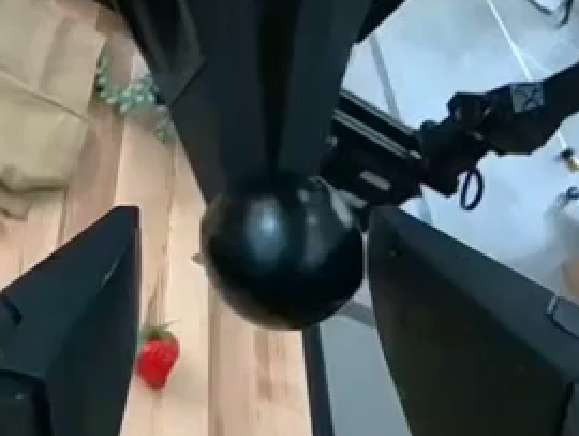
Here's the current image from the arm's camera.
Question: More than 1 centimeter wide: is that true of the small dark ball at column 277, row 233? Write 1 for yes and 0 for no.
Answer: 1

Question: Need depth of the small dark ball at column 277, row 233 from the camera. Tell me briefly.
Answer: That's 10.1 centimeters.

